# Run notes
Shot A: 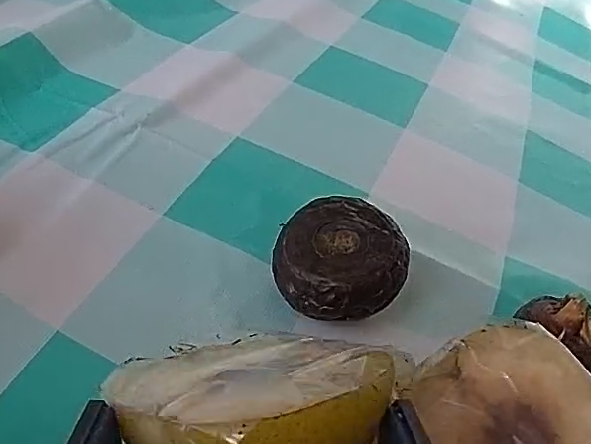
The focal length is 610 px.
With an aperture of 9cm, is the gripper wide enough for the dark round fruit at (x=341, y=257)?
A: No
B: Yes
B: Yes

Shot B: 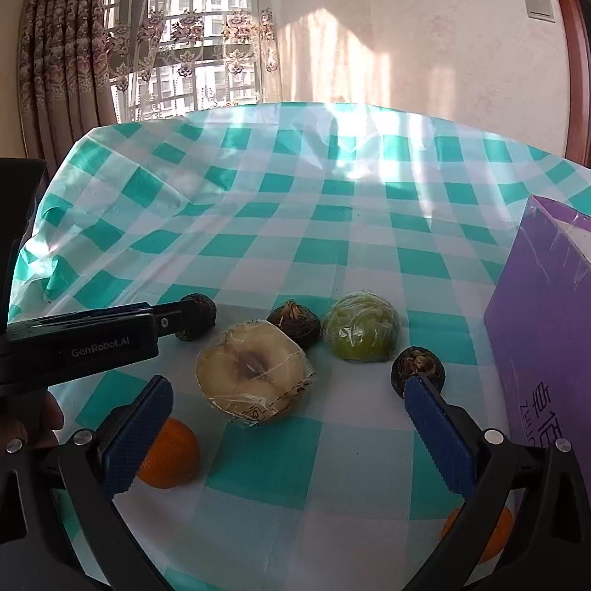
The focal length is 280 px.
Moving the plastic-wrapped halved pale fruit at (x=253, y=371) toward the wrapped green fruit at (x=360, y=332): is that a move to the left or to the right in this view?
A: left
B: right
B: right

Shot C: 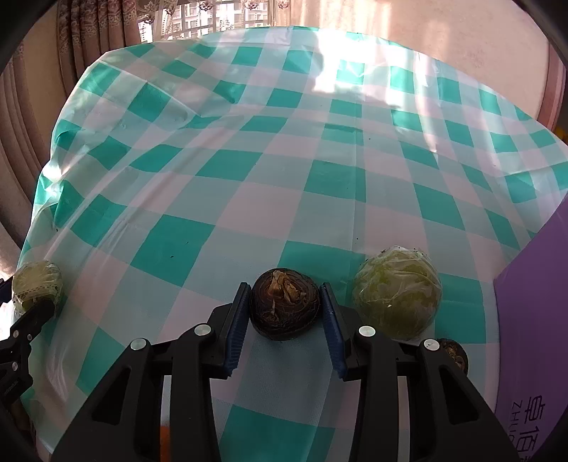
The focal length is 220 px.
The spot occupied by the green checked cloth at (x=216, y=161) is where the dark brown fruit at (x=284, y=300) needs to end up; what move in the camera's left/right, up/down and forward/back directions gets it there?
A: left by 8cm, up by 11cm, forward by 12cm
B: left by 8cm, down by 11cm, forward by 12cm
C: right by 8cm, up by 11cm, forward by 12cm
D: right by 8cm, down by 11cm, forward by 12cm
A: left by 8cm, up by 11cm, forward by 12cm

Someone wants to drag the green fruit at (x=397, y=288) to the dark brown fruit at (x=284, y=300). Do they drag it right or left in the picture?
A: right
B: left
B: left

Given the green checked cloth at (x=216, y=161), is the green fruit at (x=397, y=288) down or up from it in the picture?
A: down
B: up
A: down

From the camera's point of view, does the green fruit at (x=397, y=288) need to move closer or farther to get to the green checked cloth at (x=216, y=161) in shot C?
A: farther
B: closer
A: farther

